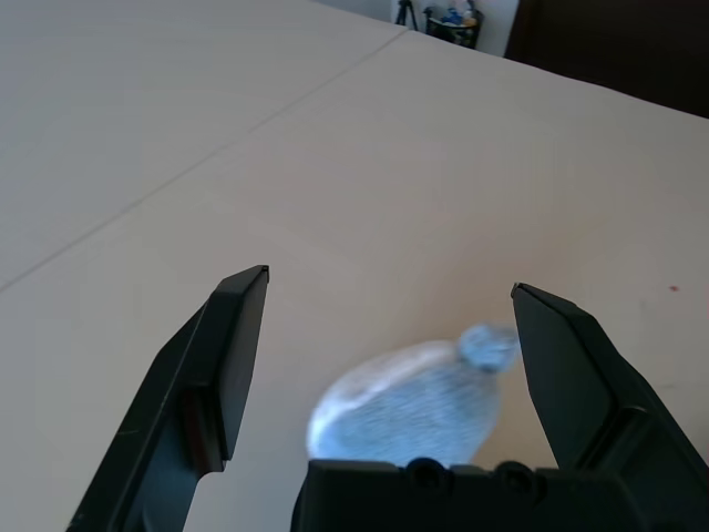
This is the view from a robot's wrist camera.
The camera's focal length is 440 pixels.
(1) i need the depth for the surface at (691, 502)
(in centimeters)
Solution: 6.7 cm.
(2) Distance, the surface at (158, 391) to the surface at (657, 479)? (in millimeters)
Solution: 86 mm.
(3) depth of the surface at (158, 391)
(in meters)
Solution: 0.075 m.
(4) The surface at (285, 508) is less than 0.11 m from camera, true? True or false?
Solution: False.
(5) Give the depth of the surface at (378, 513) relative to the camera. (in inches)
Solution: 2.2 in.
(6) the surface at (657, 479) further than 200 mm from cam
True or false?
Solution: False.
